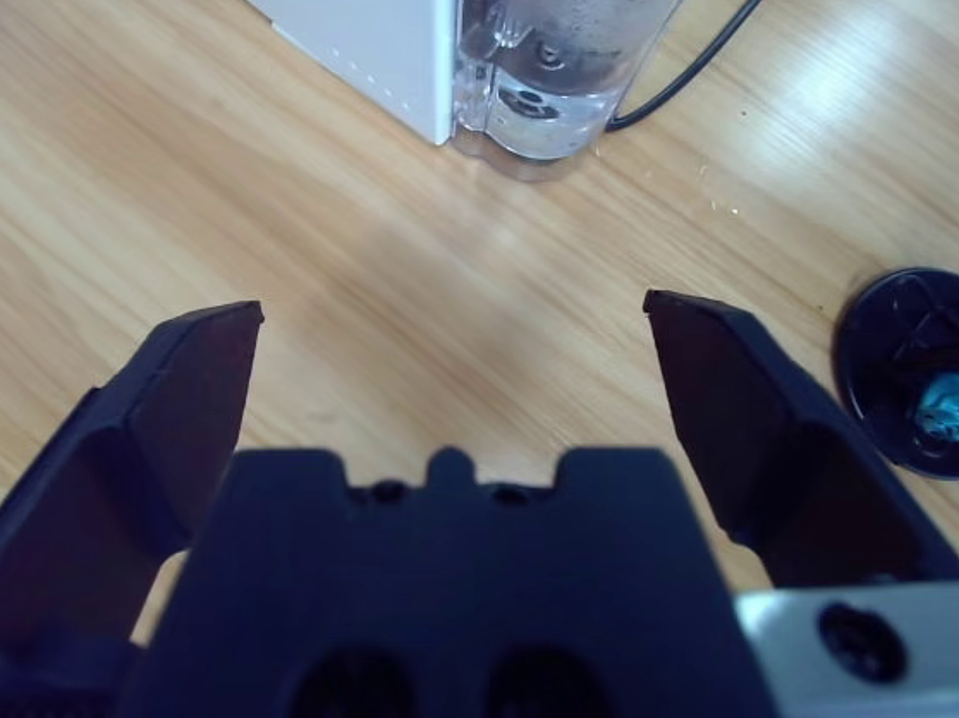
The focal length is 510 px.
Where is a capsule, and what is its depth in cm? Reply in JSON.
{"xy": [951, 406], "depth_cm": 22.3}
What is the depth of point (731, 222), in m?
0.28
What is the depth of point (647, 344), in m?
0.27
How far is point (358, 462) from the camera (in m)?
0.25
